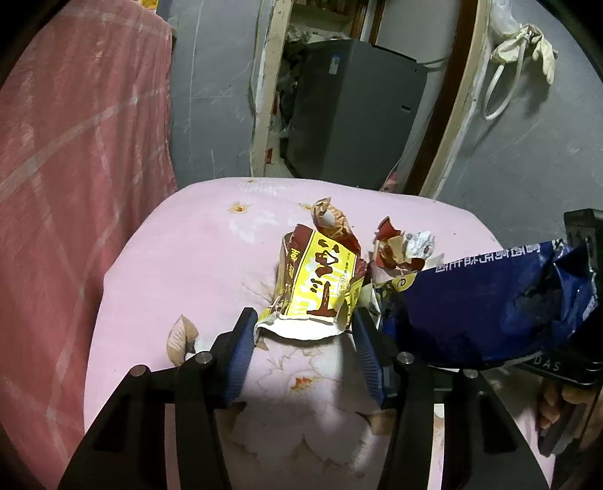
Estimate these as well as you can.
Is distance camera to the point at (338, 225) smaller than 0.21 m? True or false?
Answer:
true
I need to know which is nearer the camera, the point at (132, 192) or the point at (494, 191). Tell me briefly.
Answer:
The point at (132, 192).
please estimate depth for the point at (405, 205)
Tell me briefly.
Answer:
0.268 m, roughly.
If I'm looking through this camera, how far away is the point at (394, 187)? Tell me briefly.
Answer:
1.145 m, roughly.
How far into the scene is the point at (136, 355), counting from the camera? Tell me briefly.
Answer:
Depth: 0.093 m.
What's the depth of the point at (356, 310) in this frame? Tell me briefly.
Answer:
Close to 0.110 m.
